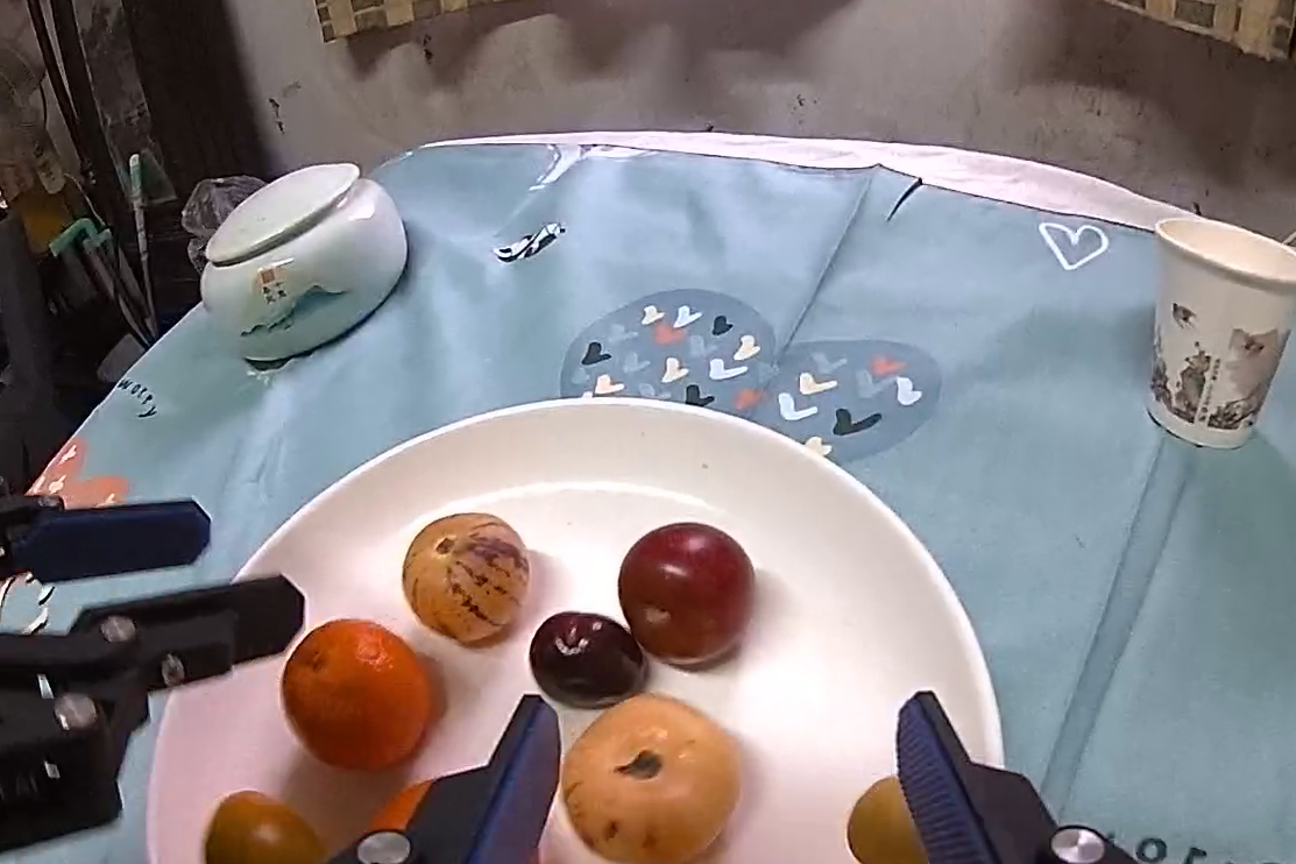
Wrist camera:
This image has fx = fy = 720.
> If you removed whichever of the small yellow fruit near (889, 830) or the blue cloth-covered worktop near (1267, 607) is further right in the image, which would remain?
[a] the small yellow fruit [b] the blue cloth-covered worktop
a
> Using pixel coordinates with the origin at the top-left corner, does the large dark red plum near (687, 595) have a larger x value than the blue cloth-covered worktop near (1267, 607)?
[a] yes [b] no
b
> If the robot collected items in top-down order as shown in the photo, which of the small yellow fruit near (889, 830) or the blue cloth-covered worktop near (1267, 607) would be collected later?
[a] the small yellow fruit [b] the blue cloth-covered worktop
a
> Cropping steadily from the right border, which object starts losing pixels first: the small yellow fruit near (889, 830) or the large dark red plum near (687, 595)?
[a] the large dark red plum [b] the small yellow fruit
b
